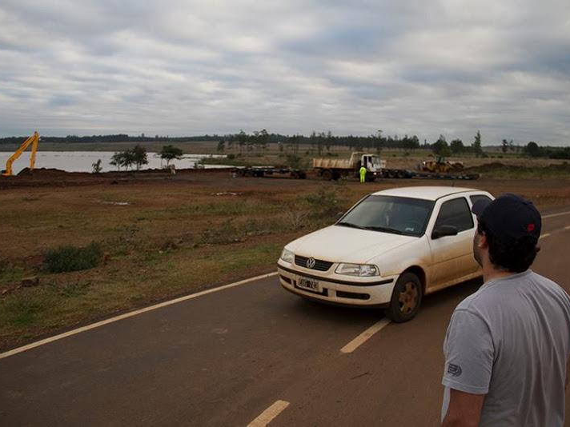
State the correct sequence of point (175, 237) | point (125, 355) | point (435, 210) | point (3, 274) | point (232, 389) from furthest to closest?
point (175, 237), point (3, 274), point (435, 210), point (125, 355), point (232, 389)

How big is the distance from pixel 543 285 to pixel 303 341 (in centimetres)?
382

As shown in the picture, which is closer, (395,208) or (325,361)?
(325,361)

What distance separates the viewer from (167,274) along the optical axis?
9.02 metres

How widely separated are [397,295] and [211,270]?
166 inches

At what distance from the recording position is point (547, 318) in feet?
6.40

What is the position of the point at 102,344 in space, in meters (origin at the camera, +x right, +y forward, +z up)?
(-2.08, 5.51, -1.49)

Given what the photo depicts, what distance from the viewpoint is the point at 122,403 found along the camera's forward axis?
4.15m

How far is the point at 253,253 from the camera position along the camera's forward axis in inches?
430

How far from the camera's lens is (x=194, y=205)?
26164 millimetres

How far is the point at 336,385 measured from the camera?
176 inches

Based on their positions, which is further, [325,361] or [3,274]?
[3,274]

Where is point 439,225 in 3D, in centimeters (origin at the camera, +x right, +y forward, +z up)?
(218, 698, -16)

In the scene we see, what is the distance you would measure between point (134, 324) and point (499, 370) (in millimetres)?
5180

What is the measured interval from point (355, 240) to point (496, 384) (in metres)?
4.73

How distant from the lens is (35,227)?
19261mm

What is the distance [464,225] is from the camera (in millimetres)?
7502

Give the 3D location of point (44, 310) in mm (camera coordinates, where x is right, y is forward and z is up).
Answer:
(-3399, 6824, -1375)

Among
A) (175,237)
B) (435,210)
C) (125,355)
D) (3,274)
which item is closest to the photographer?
(125,355)

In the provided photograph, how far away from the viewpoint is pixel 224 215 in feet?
73.9

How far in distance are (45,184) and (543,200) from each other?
3563cm

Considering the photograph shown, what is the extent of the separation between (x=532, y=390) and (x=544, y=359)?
0.42ft

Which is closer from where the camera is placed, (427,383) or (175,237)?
(427,383)
